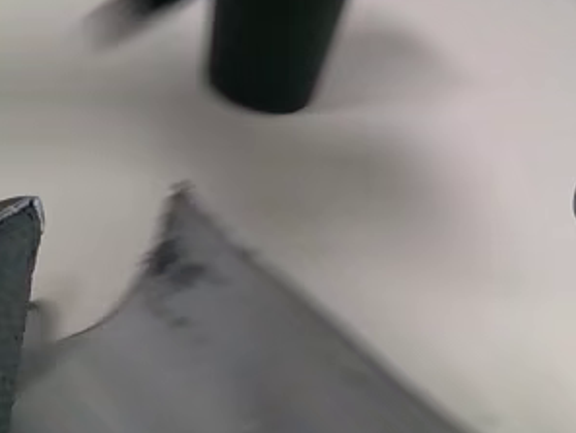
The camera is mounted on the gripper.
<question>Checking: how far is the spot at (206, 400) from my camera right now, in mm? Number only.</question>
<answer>230</answer>
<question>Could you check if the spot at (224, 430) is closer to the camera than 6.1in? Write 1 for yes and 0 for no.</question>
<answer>0</answer>
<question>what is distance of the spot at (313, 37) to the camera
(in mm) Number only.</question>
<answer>354</answer>
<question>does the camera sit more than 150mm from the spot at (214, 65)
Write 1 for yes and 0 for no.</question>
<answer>1</answer>
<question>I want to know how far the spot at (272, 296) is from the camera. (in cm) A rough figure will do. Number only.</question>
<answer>23</answer>
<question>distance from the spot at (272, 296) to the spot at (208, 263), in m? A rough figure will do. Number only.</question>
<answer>0.02</answer>
